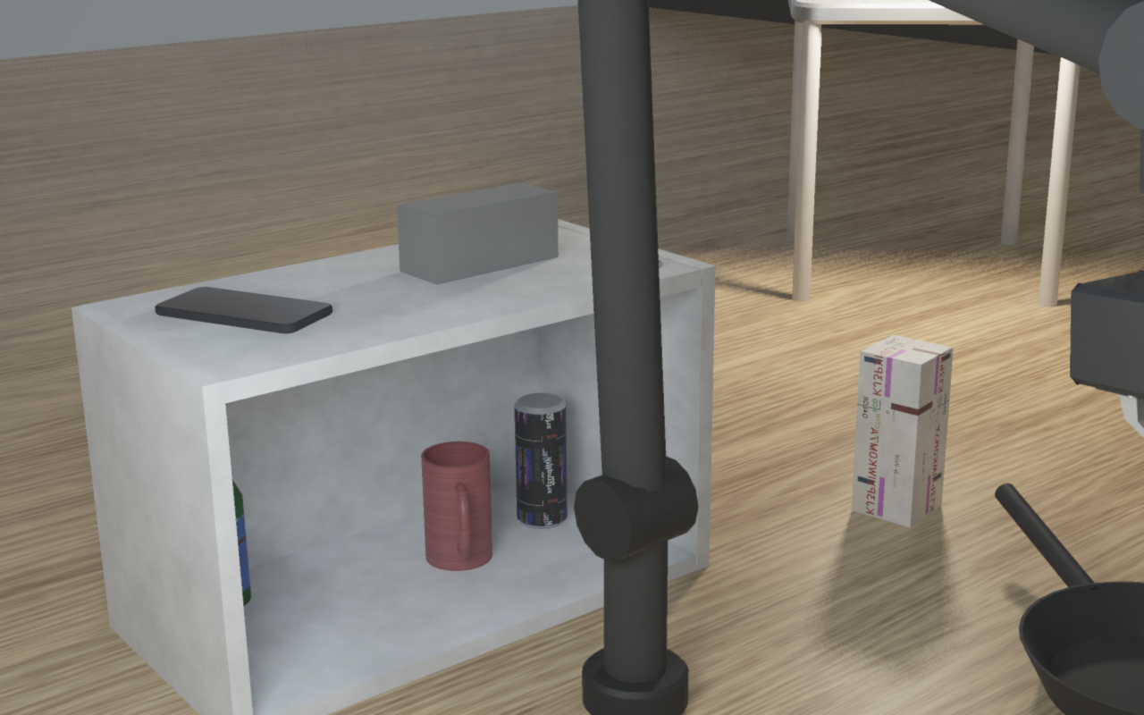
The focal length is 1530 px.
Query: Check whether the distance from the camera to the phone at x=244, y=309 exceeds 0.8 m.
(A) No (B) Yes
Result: B
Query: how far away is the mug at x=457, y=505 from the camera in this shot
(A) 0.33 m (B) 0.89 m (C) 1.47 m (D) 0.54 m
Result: C
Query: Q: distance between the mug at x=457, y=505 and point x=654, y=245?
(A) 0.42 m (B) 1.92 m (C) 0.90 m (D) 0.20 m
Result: A
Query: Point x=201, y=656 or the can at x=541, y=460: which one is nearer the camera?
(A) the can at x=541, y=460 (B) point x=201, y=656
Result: B
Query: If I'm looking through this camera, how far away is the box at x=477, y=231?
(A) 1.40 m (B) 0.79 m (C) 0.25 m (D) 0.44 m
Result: A
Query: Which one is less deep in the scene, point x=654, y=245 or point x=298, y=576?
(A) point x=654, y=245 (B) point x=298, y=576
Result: A
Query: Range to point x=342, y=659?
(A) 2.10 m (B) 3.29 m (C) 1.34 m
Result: C
